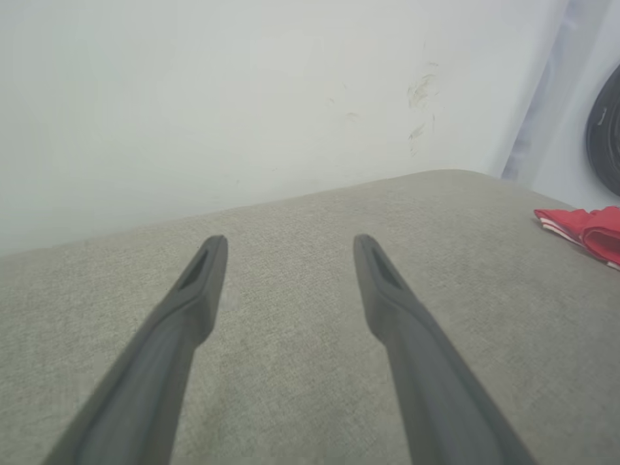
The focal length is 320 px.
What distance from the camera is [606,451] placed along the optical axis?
6.60 inches

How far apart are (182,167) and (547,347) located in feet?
1.551

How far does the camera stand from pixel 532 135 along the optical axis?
3.098 feet

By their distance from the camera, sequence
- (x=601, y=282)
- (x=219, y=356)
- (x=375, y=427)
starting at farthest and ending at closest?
(x=601, y=282)
(x=219, y=356)
(x=375, y=427)

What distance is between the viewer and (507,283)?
10.99 inches

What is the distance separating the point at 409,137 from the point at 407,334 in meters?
0.708

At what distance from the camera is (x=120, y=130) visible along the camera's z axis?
40.8cm

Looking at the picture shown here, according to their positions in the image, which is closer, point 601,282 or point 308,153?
point 601,282

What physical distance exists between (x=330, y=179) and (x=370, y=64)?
0.727 ft

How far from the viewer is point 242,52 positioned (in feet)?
1.453

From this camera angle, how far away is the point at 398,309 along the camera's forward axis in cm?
7.7

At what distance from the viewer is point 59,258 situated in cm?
27.0

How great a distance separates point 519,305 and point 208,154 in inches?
17.21

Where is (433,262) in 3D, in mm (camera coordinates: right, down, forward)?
(112, 27, 295)

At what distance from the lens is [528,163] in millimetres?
965

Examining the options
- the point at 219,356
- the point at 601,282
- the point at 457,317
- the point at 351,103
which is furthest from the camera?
the point at 351,103

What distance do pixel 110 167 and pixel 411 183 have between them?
42.0 cm

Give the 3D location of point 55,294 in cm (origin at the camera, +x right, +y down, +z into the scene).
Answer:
(-18.7, 4.6, 22.8)

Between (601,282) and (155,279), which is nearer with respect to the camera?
(155,279)

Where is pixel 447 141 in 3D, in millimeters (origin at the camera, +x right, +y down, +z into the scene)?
(340, -227, 792)

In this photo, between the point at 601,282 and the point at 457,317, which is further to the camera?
the point at 601,282

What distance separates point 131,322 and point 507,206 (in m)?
0.444

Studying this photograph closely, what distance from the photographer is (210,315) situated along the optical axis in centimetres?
8.2
